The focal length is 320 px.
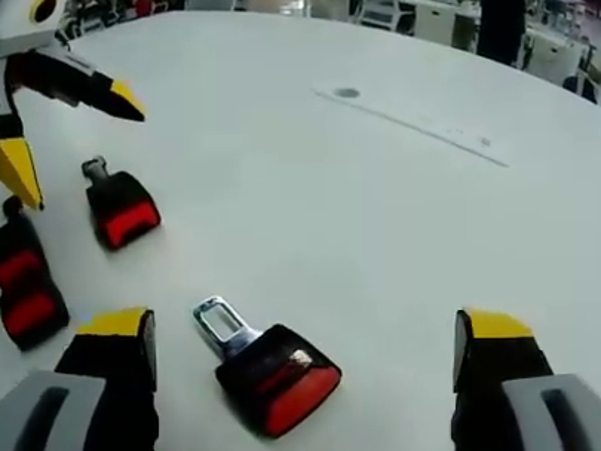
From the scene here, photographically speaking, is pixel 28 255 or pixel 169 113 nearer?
pixel 28 255

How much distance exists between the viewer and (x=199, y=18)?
3.768 ft

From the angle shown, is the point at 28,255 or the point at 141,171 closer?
the point at 28,255

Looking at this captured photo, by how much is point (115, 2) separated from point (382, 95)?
542.2 centimetres

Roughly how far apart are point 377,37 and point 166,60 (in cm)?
62.8

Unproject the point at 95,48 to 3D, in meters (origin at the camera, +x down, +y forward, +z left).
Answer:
(-0.639, 0.860, 0.785)

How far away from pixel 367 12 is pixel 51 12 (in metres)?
3.288

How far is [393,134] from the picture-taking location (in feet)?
1.180

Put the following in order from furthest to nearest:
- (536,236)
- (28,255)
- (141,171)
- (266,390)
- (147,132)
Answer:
1. (147,132)
2. (141,171)
3. (536,236)
4. (28,255)
5. (266,390)

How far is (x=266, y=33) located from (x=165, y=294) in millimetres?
900

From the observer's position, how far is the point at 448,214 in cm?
25.8

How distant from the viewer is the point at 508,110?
44.7 centimetres

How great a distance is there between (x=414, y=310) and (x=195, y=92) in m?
0.449

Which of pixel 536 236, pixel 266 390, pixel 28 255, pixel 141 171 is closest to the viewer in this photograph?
pixel 266 390

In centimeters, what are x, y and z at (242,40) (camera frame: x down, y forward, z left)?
(-50.2, 74.3, 15.9)

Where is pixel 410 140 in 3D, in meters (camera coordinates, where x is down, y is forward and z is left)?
(-0.099, 0.351, -0.133)

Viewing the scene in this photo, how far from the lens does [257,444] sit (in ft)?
0.435

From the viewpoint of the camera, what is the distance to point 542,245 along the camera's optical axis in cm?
22.5

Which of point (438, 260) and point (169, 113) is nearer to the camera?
point (438, 260)

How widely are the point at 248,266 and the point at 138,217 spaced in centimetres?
9.4

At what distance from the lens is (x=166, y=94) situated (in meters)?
0.458

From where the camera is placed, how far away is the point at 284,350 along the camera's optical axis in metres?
0.148

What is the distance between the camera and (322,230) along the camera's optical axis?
24.5 centimetres
